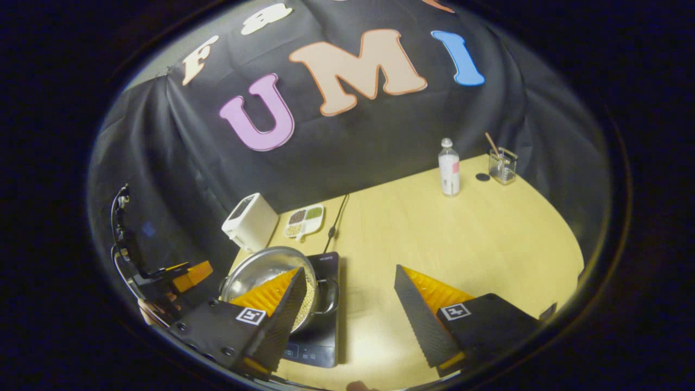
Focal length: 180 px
[INFO] nearer the camera, the spot at pixel (336, 138) or the spot at pixel (360, 101): The spot at pixel (360, 101)
[INFO] deeper object, the spot at pixel (443, 117) vs the spot at pixel (450, 157): The spot at pixel (443, 117)
[INFO] camera range to the spot at pixel (352, 138): 550 millimetres
[INFO] the spot at pixel (469, 98) camera depth: 415 millimetres
